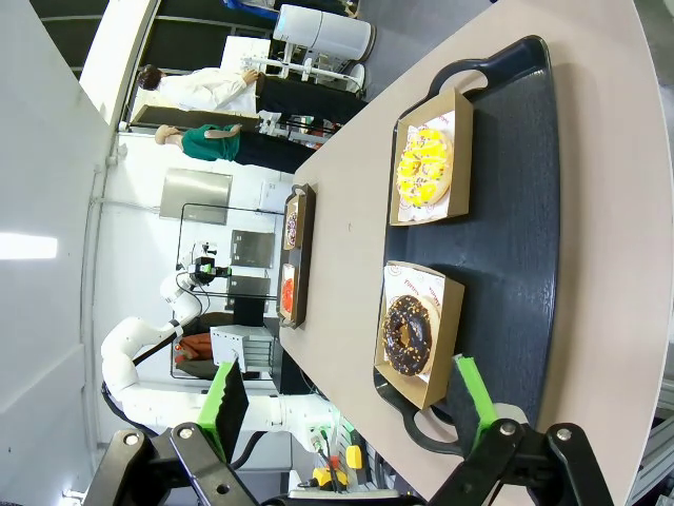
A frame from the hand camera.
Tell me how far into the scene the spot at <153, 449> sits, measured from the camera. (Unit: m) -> Approximately 0.100 meters.
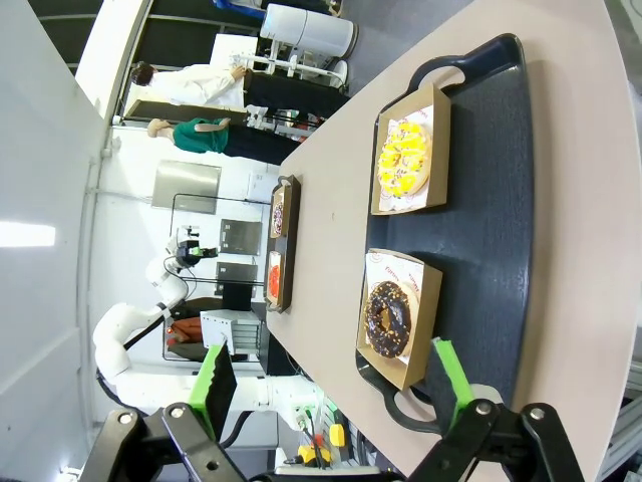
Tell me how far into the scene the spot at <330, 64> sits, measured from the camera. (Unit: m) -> Approximately 3.259 meters.
